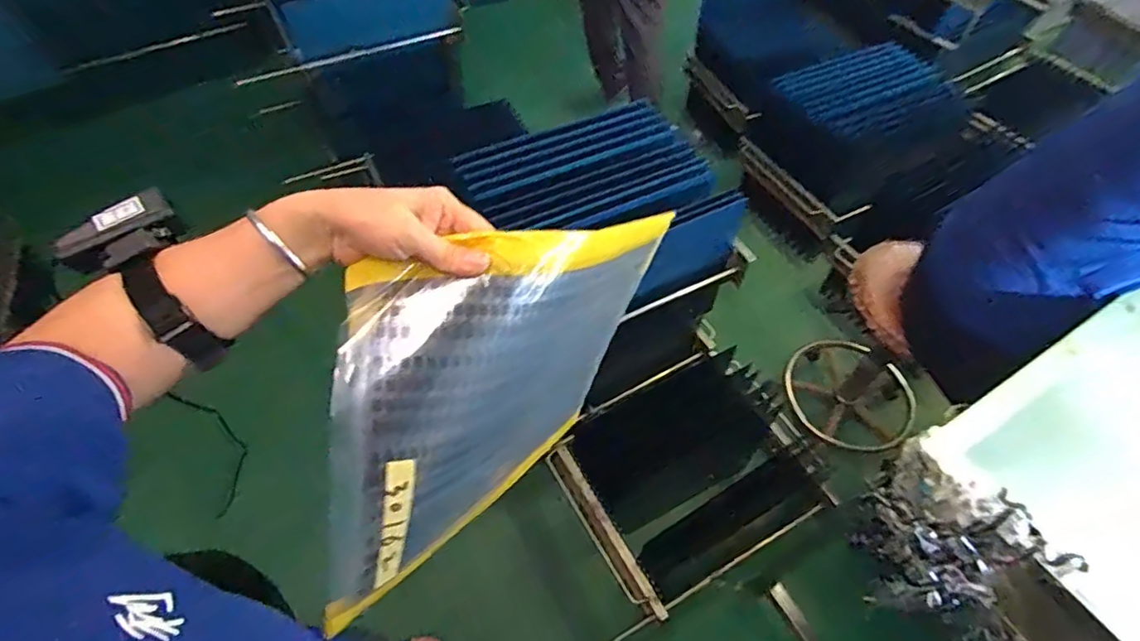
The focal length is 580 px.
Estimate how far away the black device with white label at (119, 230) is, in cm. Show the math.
Edge pixels: (57, 261), (173, 209)
Physical span ≈ 8.1 cm
Apparent span = sqrt((173 - 57)^2 + (261 - 209)^2) = 127 px
Depth = focal length * physical span / apparent span = 580 * 8.1 / 127 = 37.0 cm
